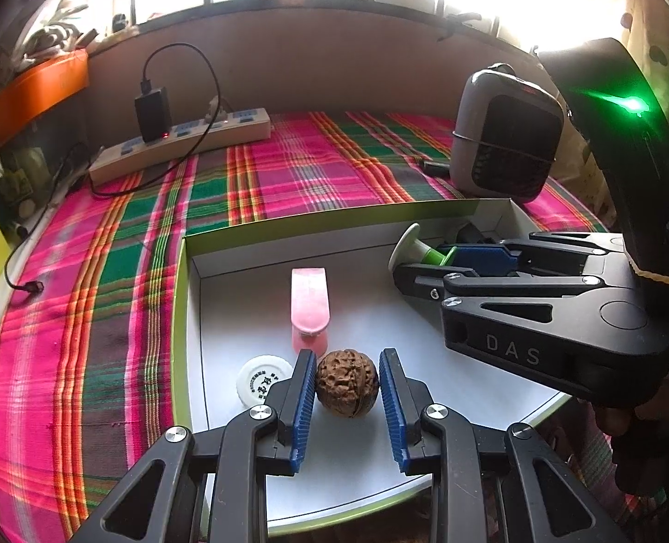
Checking the box at pixel column 301, row 223 against the walnut at pixel column 346, row 382, the farther from the camera turns out to be the box.
The front-to-back separation from the point at column 552, row 248 back to the point at column 361, row 265 is 6.2 cm.
Between the white cap at pixel column 260, row 378 and the point at column 194, row 221, the greater distance from the camera belongs to the point at column 194, row 221.
Of the pair the point at column 180, row 205 and the point at column 400, row 352, the one farther out is the point at column 180, row 205.
The white cap at pixel column 260, row 378 and the walnut at pixel column 346, row 382 sit about 3.6 cm from each other.
The distance from the box at pixel column 301, row 223 to the point at column 335, row 378 is 9.2 cm.
As the crow flies, the point at column 400, row 352 to the point at column 248, row 383 is 7.8 cm.
